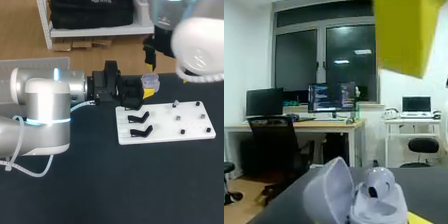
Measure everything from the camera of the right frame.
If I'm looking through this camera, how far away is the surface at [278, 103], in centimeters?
~283.5 centimeters
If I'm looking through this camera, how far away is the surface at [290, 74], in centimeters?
~332.4 centimeters
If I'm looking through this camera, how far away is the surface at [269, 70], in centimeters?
~340.1 centimeters
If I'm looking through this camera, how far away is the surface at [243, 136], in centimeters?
~287.2 centimeters
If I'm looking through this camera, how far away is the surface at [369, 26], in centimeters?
~296.2 centimeters
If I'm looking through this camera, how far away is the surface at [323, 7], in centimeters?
~313.1 centimeters
